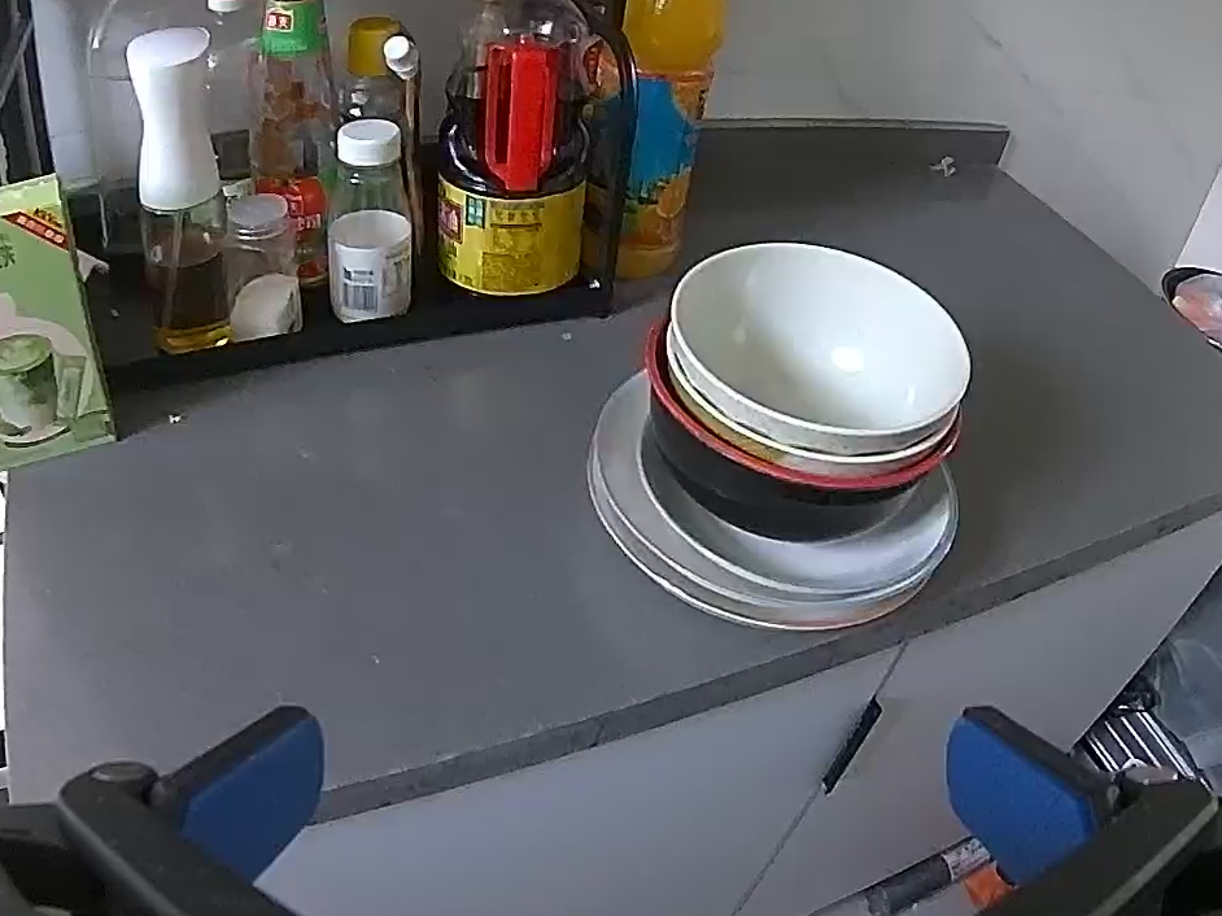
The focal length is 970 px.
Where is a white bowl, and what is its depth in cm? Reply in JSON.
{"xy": [817, 348], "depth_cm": 55.0}
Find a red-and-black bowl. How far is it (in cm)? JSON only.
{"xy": [746, 489], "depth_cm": 46.7}
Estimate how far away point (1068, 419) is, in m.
0.698
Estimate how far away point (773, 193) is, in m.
0.890
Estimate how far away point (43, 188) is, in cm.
41.8
